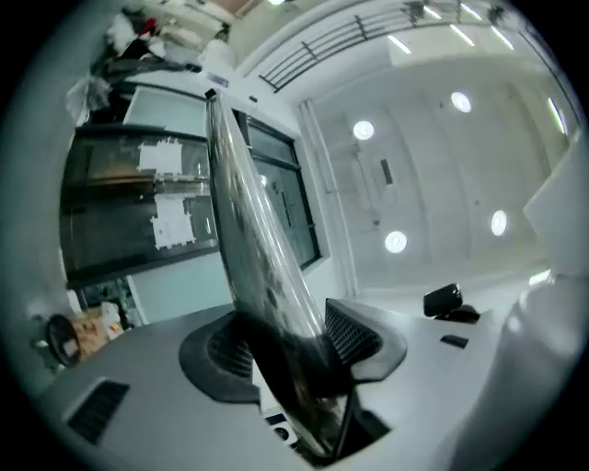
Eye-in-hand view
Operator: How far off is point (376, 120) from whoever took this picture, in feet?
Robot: 9.9 feet
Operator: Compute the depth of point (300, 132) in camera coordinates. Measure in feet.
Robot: 11.9 feet
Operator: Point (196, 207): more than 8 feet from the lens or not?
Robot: No
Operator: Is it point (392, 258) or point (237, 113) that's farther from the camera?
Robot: Point (392, 258)
